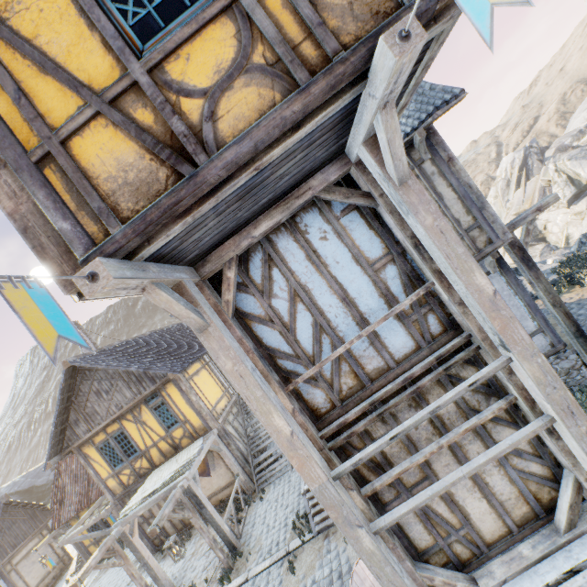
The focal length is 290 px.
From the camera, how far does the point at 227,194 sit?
2.58 metres

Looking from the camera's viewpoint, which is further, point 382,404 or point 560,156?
point 560,156

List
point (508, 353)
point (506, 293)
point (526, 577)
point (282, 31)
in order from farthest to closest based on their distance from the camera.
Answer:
point (506, 293)
point (526, 577)
point (508, 353)
point (282, 31)

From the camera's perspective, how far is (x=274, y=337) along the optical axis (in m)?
4.31

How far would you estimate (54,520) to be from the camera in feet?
53.4

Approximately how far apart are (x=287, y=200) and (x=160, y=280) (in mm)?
1901

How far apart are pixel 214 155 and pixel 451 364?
12.5 ft

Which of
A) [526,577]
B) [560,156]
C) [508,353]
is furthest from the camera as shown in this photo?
[560,156]

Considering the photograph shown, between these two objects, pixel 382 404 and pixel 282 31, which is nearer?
pixel 282 31

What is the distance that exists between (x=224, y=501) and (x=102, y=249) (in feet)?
46.1

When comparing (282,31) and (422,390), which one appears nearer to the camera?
(282,31)

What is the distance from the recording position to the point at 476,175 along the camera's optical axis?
174 ft

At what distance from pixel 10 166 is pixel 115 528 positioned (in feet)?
39.3

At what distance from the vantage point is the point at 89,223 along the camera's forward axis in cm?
241

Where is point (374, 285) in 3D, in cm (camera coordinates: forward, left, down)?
(422, -117, -11)

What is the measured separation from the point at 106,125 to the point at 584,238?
17.1 metres

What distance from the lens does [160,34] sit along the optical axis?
2.32 meters

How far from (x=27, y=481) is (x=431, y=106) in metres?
48.4

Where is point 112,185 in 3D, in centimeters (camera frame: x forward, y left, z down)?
(239, 147, -88)

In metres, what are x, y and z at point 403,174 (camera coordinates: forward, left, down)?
(3.10, -1.16, -1.26)

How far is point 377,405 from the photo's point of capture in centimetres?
426

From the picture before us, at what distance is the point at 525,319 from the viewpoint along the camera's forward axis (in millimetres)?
6945

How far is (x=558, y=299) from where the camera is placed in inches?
269
